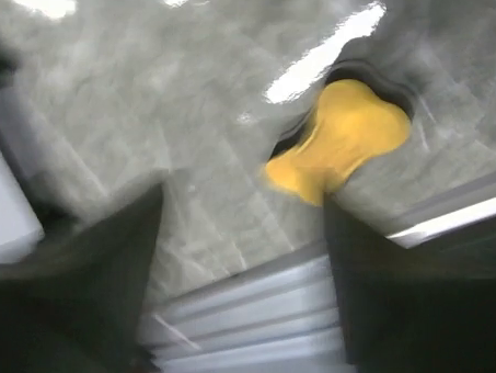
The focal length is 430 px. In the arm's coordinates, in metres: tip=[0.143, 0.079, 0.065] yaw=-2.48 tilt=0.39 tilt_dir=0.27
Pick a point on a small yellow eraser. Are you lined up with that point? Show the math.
Small yellow eraser: pixel (355, 127)
Going straight down, the gripper lands at: (294, 84)
Offset right in the picture ≈ 0.031 m
Offset up in the picture ≈ -0.001 m
Picture right, in the arm's axes = (cos(yaw), sin(yaw)) = (cos(-2.48), sin(-2.48)) = (-0.789, -0.614)
Picture up, in the arm's axes = (-sin(yaw), cos(yaw)) = (0.614, -0.789)
Move = offset right × picture right + offset up × picture up = 0.031 × (-0.789, -0.614) + (-0.001) × (0.614, -0.789) = (-0.025, -0.018) m
New position = tip + move = (0.143, 0.079) + (-0.025, -0.018) = (0.118, 0.061) m
Length of the move = √((-0.025)² + (-0.018)²) = 0.031 m
Lined up (within 0.02 m)? 0.031 ≥ 0.02, so no
